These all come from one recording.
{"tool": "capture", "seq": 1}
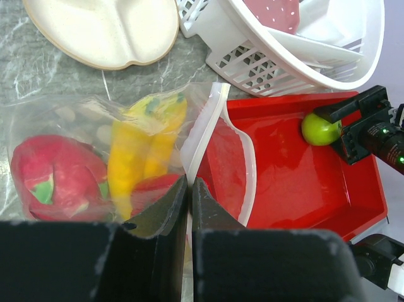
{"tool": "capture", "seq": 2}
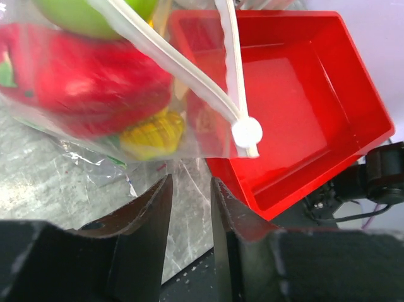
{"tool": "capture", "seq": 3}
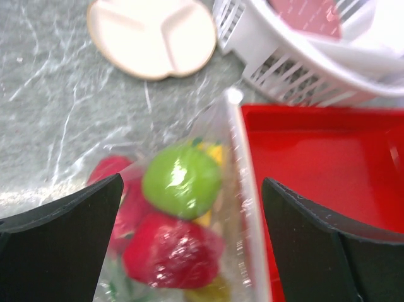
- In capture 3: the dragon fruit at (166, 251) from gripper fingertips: 107 millimetres
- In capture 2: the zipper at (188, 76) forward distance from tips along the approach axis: 28 millimetres
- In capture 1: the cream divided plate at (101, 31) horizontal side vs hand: left
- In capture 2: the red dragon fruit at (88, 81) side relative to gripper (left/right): left
